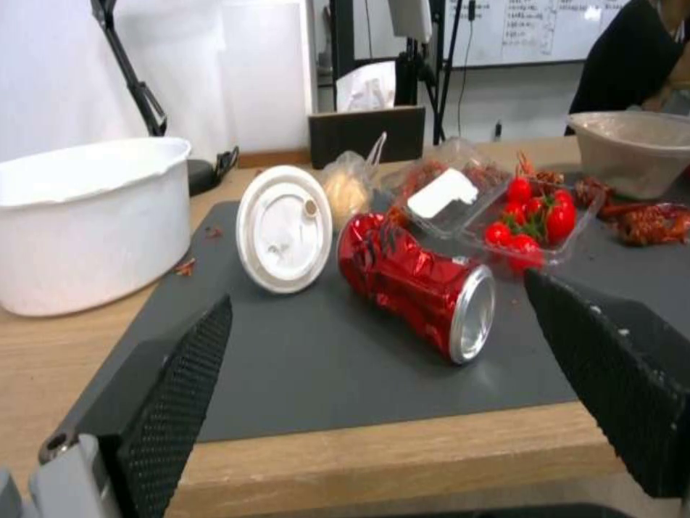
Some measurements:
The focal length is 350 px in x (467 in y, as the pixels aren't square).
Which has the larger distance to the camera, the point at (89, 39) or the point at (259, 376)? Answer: point at (89, 39)
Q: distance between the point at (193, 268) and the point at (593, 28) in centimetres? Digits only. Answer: 317.9
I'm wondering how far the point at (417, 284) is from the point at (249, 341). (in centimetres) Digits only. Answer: 14.0
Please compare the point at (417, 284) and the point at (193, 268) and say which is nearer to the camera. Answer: point at (417, 284)
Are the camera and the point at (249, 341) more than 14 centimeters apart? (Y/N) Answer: Y
